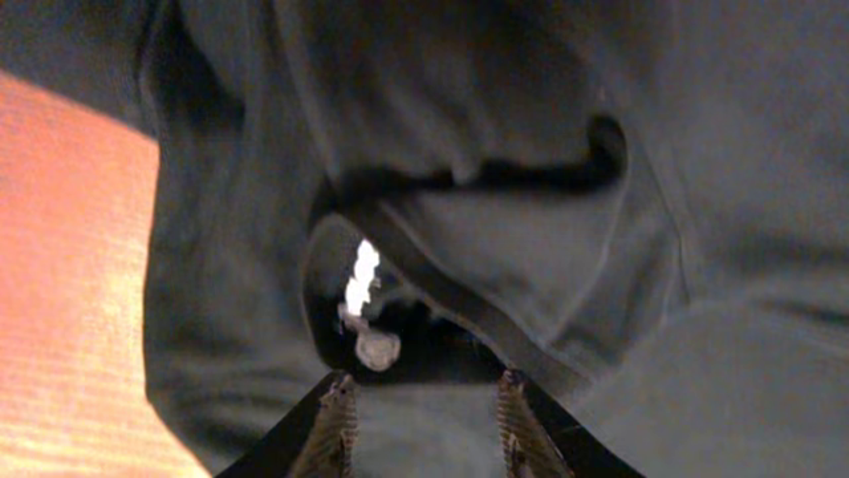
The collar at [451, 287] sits 0.078 meters from the gripper's fingertips.
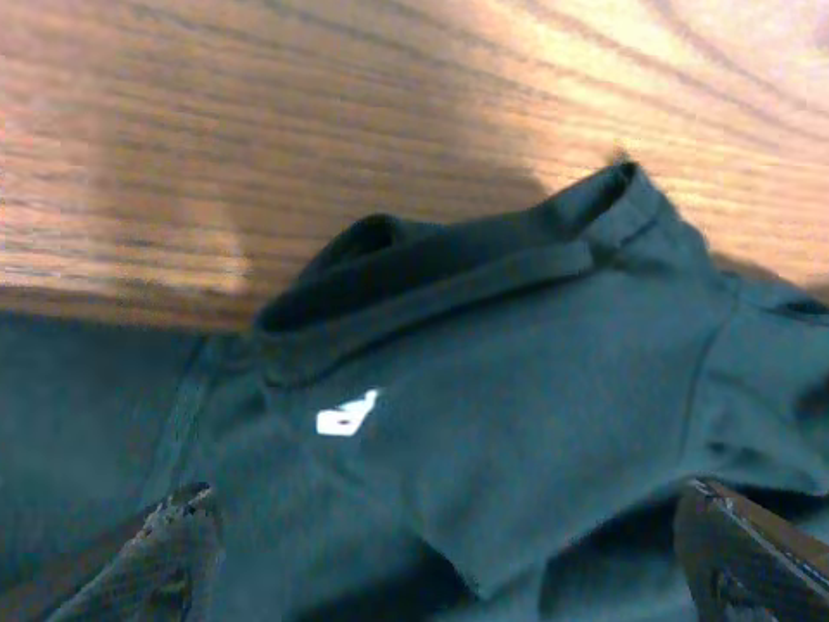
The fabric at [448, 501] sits 0.073 meters from the gripper's fingertips.
